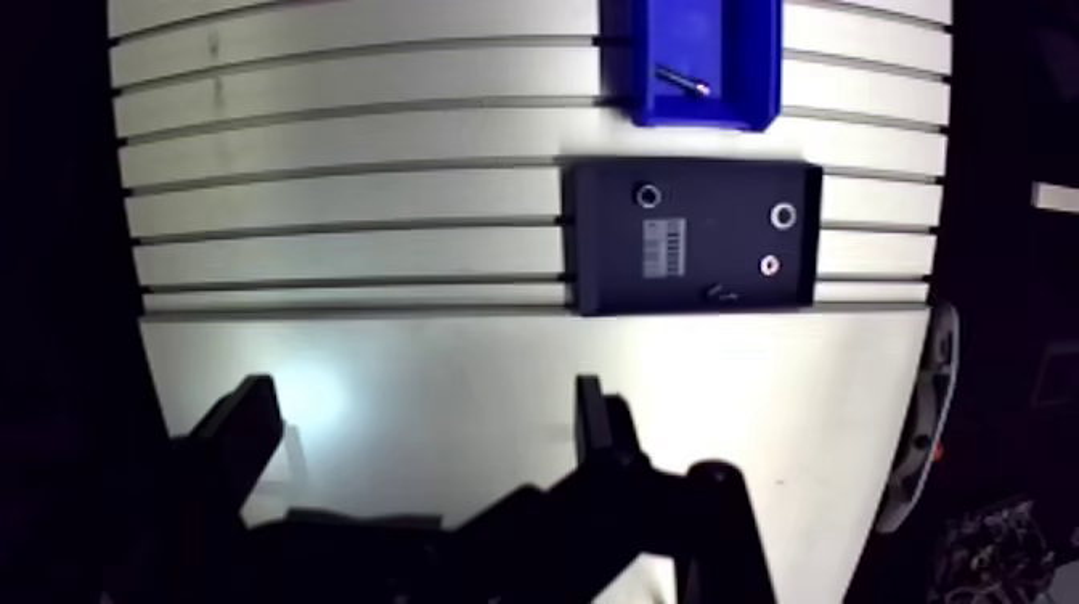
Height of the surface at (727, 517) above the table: 16.4 in
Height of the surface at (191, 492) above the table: 16.5 in
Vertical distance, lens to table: 19.9 in
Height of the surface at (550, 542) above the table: 16.8 in
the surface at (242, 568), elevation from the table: 17.2 in
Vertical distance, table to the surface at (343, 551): 16.9 in
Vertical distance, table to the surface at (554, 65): 0.0 in
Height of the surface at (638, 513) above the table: 16.0 in
